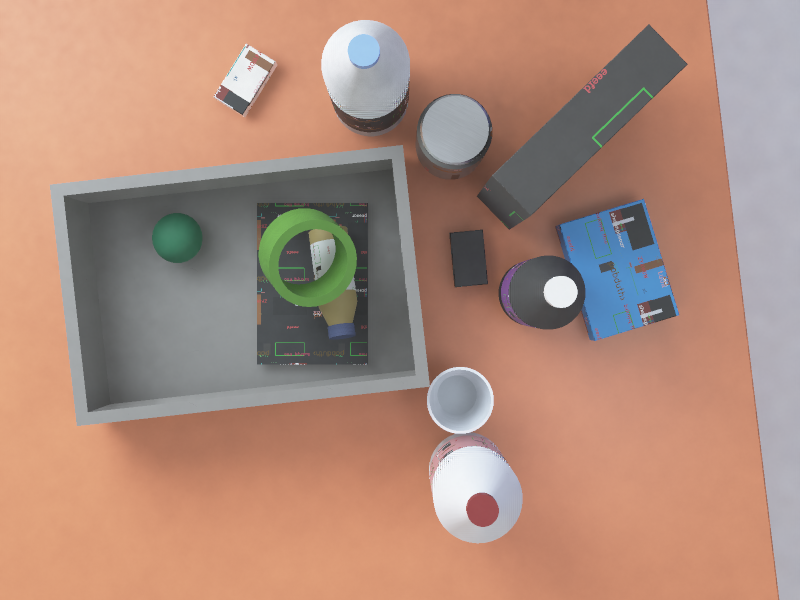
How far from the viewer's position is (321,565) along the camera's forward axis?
1.610 meters

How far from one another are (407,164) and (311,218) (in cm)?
18.8

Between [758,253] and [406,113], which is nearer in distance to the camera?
[406,113]

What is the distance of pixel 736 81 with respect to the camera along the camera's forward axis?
2455 mm

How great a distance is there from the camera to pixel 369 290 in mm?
1607

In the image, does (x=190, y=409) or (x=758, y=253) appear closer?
(x=190, y=409)

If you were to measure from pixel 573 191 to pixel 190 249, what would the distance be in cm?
44.3

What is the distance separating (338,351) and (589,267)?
30.1 centimetres

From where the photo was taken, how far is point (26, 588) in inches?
63.38

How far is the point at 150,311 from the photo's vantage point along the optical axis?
5.272 feet

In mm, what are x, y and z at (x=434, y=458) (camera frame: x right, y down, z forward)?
(38, 176, 1548)

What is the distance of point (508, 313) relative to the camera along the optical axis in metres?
1.558

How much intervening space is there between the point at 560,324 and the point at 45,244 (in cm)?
61.1

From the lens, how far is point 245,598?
1610 mm

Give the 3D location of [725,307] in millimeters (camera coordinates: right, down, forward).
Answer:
(376, 9, 1610)

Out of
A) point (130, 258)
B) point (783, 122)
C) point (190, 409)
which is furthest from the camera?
point (783, 122)

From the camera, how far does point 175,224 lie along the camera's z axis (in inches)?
61.18

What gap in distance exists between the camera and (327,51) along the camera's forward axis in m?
1.368

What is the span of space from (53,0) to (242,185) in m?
0.307

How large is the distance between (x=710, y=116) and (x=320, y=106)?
1.479ft

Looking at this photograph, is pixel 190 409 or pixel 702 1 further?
pixel 702 1

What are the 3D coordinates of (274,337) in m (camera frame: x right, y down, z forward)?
(-0.144, 0.043, 1.596)

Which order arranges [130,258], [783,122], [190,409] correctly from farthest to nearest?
[783,122], [130,258], [190,409]
